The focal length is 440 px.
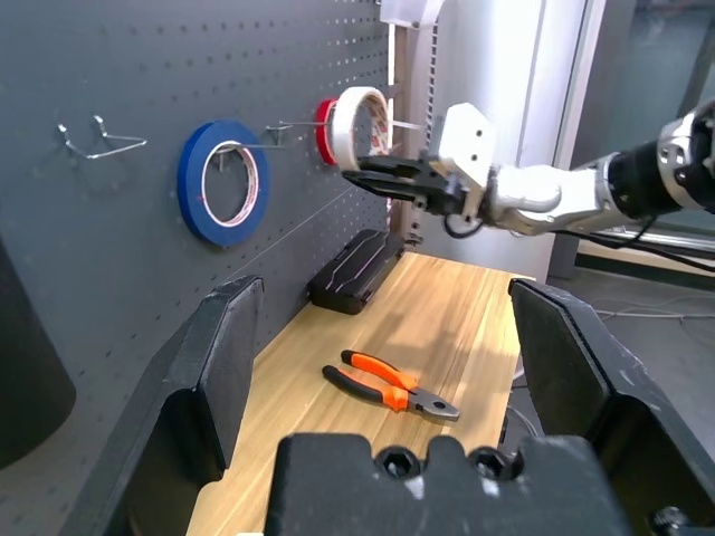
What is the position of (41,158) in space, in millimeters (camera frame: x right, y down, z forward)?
(-196, -69, 272)

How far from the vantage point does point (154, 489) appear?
0.233 ft

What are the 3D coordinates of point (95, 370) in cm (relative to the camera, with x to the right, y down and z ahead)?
(-20.0, 7.7, 33.4)

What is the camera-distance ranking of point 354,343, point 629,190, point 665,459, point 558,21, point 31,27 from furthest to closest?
point 558,21, point 354,343, point 629,190, point 31,27, point 665,459

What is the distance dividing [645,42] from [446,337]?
1.335 metres

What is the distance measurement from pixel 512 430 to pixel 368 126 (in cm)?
86.4

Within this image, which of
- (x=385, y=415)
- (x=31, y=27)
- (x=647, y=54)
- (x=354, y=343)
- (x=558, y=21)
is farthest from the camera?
(x=647, y=54)

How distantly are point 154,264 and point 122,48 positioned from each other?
0.162 m

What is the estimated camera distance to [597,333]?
0.298ft

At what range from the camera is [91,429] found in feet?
1.115

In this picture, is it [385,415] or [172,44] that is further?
[385,415]

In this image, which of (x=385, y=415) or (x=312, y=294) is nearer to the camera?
(x=385, y=415)

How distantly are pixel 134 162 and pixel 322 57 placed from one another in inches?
12.13

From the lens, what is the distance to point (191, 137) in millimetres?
378

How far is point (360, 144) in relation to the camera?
0.702 m

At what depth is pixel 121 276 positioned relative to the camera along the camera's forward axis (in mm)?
340

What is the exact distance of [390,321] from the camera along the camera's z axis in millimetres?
593

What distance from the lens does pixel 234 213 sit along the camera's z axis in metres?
0.446

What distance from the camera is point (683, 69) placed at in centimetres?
133.5

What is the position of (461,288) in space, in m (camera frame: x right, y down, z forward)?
(0.156, 0.029, 0.661)

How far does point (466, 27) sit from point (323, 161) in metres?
0.475

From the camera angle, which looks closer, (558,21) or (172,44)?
(172,44)
